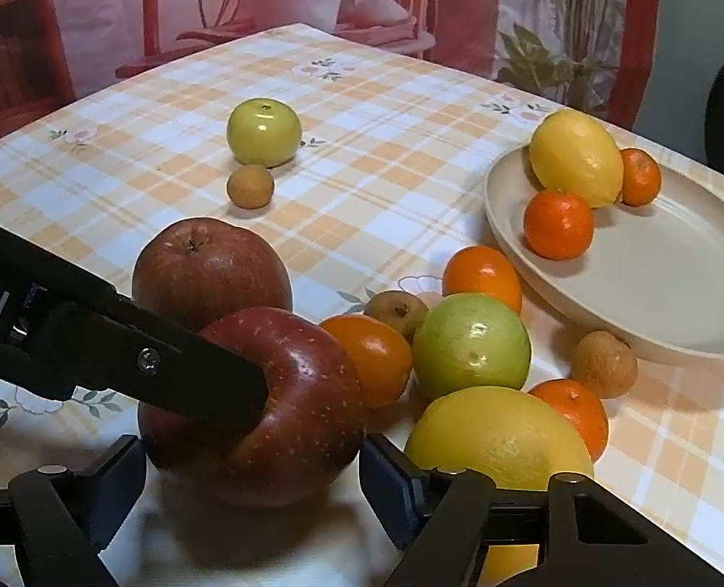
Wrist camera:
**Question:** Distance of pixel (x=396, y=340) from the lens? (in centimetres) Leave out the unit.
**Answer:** 19.0

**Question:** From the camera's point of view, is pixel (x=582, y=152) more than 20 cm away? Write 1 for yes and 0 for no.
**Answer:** 1

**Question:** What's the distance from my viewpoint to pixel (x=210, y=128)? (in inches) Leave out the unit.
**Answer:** 15.5

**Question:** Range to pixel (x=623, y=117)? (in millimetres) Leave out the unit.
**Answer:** 974

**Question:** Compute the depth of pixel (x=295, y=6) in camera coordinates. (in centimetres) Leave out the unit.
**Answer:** 66.8

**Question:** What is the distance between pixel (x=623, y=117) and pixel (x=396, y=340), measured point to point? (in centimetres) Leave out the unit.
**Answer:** 101.6

